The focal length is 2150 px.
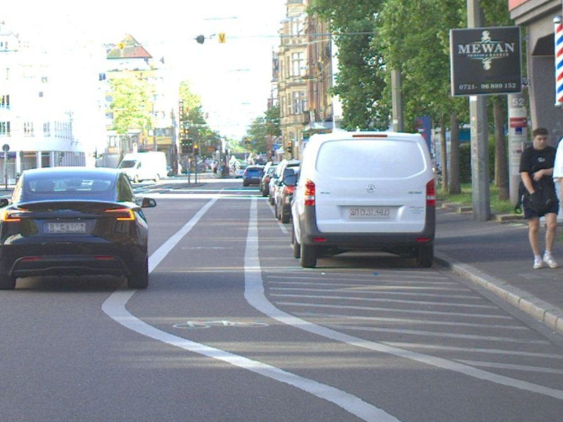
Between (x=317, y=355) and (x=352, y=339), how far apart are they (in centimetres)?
145

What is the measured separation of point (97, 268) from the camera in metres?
24.2

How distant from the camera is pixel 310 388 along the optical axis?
49.8ft

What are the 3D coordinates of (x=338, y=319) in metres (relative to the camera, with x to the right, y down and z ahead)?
(0.56, 1.05, 21.21)

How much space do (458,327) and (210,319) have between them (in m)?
2.49

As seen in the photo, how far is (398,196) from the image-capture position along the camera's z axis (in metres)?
29.4

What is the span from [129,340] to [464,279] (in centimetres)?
1042

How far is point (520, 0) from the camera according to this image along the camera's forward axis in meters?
46.5

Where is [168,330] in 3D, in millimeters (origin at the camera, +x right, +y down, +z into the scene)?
(-1049, 1106, 19962)

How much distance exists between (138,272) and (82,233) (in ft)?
2.52

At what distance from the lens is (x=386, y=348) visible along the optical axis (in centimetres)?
1837

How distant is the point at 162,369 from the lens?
1633cm

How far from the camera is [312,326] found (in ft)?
67.0

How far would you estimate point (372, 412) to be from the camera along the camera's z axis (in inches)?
541

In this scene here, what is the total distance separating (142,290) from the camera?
86.7ft

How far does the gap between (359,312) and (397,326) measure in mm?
1944

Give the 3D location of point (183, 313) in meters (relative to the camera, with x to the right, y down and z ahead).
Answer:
(-1.01, 1.05, 22.12)
